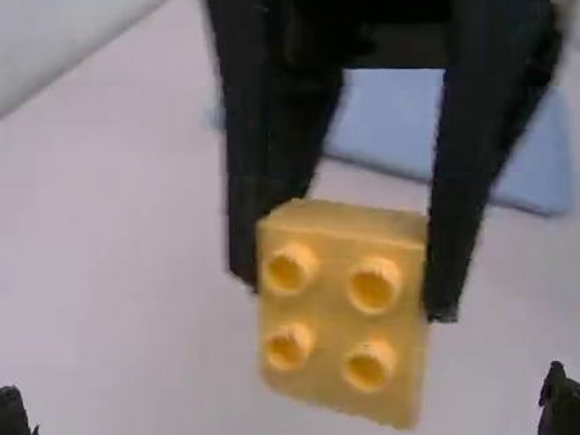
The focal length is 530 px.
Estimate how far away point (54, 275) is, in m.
0.394
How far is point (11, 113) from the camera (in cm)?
54.3
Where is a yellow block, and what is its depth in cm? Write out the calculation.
Pixel: (330, 321)
Edge pixels: (343, 204), (343, 412)
Size in the image = 412 - 204 = 208 px
Real size ~ 4.0 cm
Distance = focal length * real size / size in the image = 530 * 4.0 / 208 = 10.2 cm
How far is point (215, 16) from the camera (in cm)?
9.9
